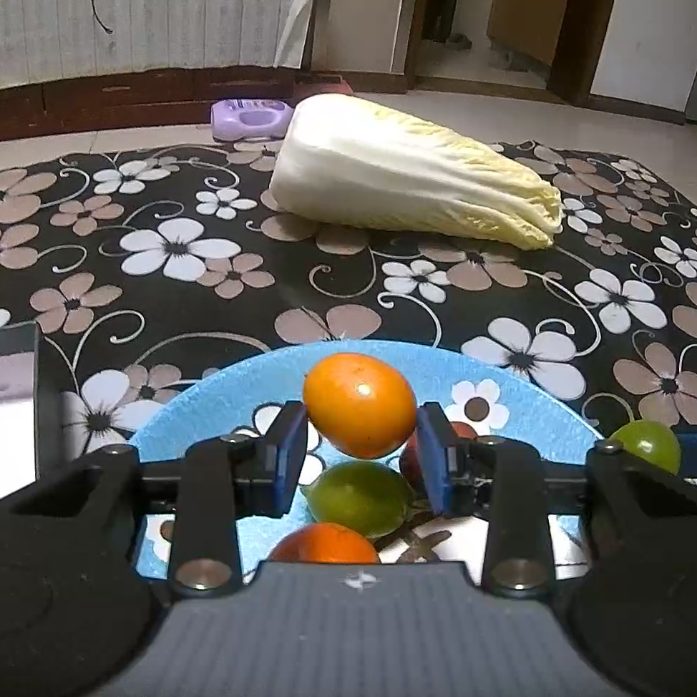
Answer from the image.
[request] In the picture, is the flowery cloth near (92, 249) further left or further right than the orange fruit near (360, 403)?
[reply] left
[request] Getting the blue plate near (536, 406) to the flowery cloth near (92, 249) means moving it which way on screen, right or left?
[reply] left
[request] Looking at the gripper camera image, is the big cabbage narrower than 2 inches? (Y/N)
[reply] N
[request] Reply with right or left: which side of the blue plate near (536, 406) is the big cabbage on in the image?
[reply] left
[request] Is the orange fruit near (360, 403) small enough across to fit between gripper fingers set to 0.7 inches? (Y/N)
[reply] N
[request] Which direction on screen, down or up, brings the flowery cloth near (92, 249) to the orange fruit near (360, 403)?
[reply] down
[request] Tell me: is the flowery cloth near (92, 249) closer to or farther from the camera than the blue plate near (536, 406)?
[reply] farther
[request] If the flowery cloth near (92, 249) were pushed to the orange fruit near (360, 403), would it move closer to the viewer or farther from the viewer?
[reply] closer
